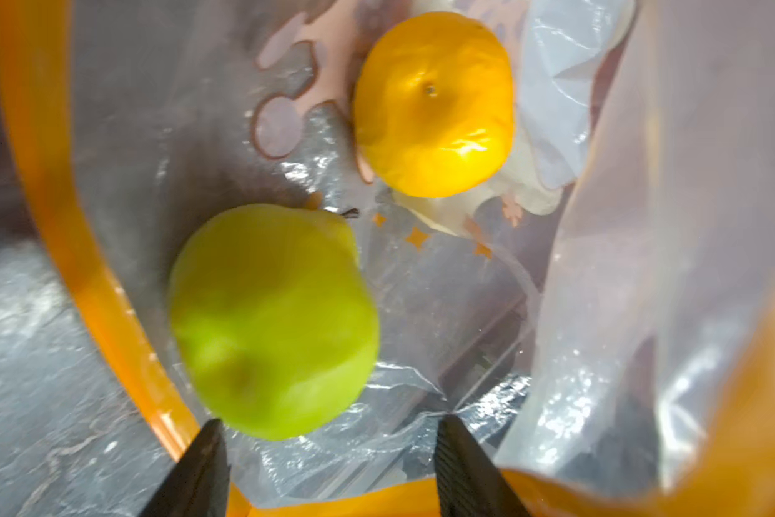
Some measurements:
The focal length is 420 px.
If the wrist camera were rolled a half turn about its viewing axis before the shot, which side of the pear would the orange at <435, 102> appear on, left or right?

left

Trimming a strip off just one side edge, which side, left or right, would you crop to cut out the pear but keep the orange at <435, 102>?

left

